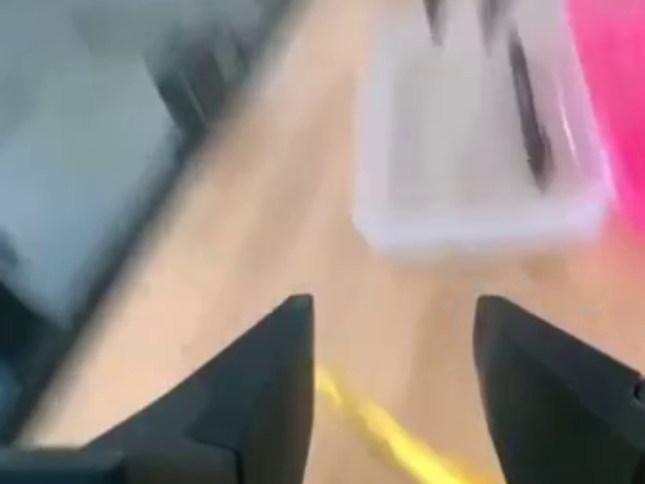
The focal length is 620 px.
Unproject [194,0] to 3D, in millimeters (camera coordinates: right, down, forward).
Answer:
(-477, -904, 2308)

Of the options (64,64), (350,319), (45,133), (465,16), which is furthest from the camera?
(64,64)

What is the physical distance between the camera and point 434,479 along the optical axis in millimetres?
263

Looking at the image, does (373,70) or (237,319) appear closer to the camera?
(237,319)

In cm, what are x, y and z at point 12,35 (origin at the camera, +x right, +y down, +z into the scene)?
(-125.6, -83.9, 250.5)

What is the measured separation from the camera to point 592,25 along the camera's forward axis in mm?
409

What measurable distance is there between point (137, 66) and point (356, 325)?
2.017m

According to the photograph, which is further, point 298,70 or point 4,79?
point 4,79

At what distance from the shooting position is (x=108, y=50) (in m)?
2.228

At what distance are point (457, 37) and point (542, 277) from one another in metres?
0.208

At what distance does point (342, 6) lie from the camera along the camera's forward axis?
50.9cm

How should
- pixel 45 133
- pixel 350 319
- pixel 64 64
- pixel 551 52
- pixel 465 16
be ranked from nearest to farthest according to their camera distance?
pixel 350 319, pixel 551 52, pixel 465 16, pixel 45 133, pixel 64 64

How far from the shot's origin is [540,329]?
88 millimetres

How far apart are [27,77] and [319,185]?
2.232m

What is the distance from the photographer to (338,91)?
17.40 inches

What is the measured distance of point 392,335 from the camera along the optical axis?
12.26 inches

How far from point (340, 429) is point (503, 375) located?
0.211 metres

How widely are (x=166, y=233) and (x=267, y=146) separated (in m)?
0.090

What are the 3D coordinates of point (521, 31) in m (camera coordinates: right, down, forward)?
(0.138, -0.146, 0.423)

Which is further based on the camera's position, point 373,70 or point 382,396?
point 373,70

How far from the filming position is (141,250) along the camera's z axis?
1.291 feet

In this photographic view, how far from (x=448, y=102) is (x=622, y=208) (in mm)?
132

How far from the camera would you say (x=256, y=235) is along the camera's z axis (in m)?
0.376
